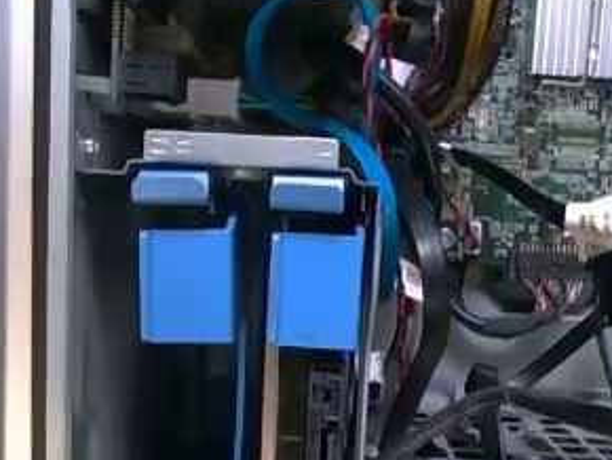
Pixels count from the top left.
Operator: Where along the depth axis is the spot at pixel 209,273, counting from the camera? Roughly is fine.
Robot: About 7 inches.
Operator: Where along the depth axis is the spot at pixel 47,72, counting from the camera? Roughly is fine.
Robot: About 7 inches.
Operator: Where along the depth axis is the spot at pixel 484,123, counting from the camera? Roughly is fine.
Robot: About 13 inches.
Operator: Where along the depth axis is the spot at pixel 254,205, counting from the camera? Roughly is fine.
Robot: About 8 inches.
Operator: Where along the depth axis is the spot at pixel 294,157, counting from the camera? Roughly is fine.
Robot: About 7 inches.
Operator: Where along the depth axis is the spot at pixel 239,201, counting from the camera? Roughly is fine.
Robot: About 8 inches.
